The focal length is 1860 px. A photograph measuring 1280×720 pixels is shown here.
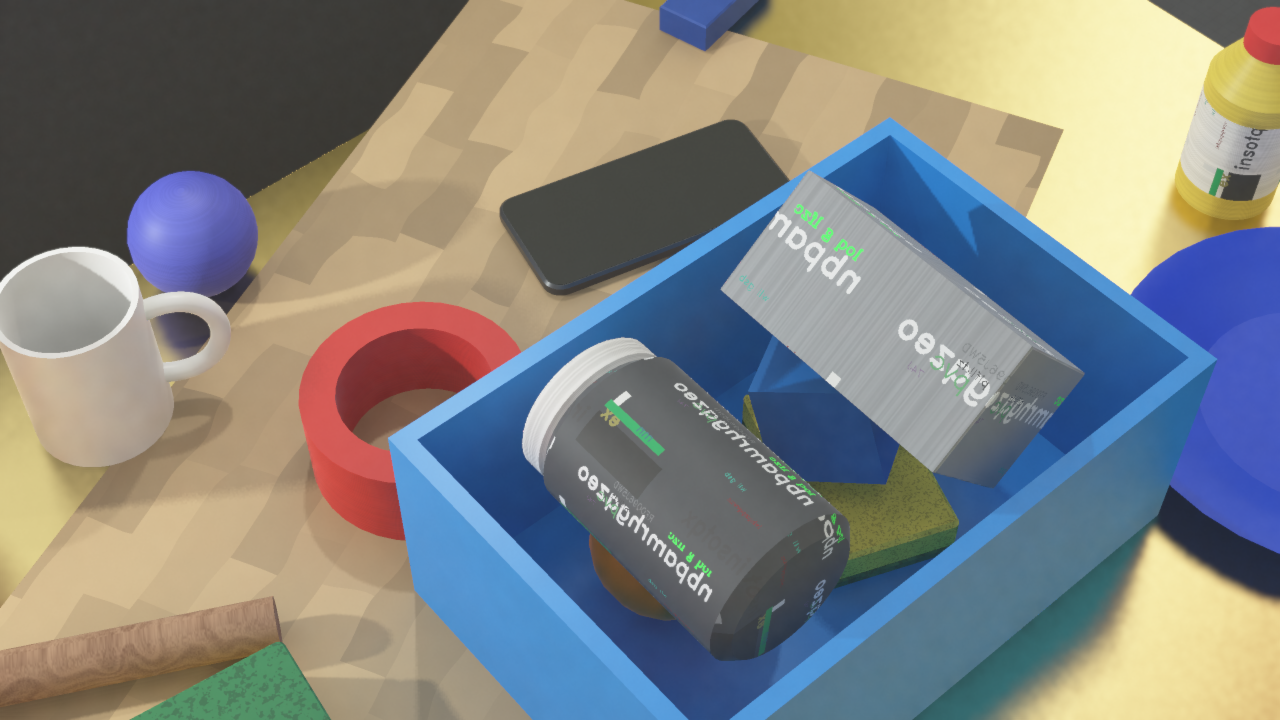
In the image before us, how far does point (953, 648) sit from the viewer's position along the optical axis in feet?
2.652

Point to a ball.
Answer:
(192, 234)

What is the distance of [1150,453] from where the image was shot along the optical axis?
0.829 metres

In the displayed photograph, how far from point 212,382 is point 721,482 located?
340 millimetres

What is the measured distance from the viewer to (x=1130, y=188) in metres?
1.043

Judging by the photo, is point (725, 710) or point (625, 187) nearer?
point (725, 710)

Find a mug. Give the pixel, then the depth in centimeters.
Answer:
[103, 378], 87.5 centimeters

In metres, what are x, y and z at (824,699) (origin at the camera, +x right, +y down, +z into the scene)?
(0.073, 0.134, 0.732)

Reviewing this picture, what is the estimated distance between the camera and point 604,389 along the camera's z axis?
2.486 ft

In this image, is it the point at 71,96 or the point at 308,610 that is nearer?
the point at 308,610

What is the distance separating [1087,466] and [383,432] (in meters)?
0.353

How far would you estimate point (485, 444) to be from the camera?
0.821 m

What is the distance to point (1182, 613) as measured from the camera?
868 millimetres

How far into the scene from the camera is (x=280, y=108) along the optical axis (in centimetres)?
146.9

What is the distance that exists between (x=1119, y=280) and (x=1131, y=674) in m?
0.242

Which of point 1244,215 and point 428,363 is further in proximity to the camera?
point 1244,215

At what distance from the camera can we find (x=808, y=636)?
85.7 centimetres

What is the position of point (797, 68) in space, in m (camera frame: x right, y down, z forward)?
(0.094, -0.173, 1.105)

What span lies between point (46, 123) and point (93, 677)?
606 millimetres
